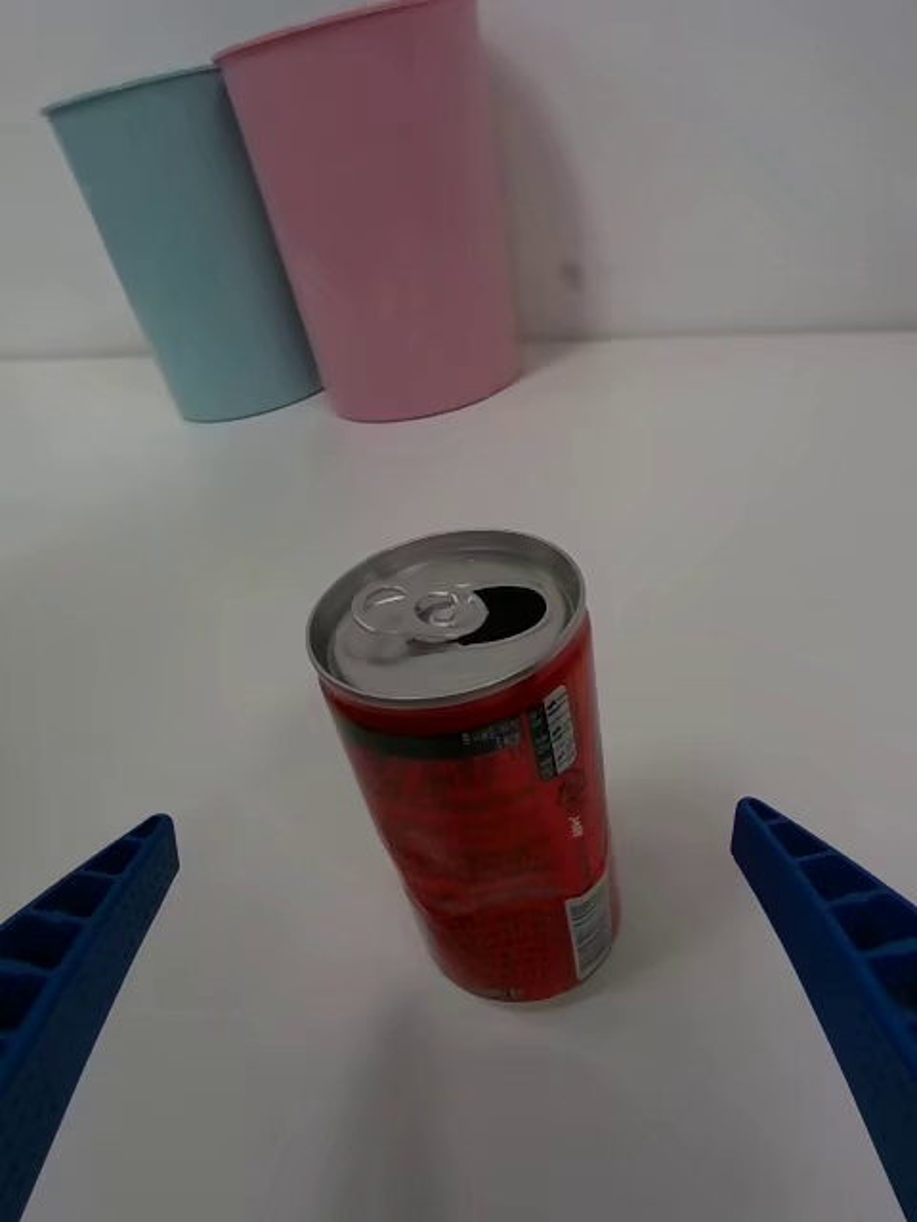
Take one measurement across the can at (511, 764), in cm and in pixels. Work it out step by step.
Physical span ≈ 4.8 cm
Edges: (359, 780), (600, 755)
Span in pixels = √((600 - 359)² + (780 - 755)²) = 242 px
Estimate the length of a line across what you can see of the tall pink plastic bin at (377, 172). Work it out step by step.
Physical span ≈ 14.3 cm
Edges: (280, 245), (496, 182)
Span in pixels = √((496 - 280)² + (245 - 182)²) = 225 px
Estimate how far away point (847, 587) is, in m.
0.281
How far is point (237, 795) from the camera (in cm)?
25.5
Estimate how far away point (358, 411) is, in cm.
52.4
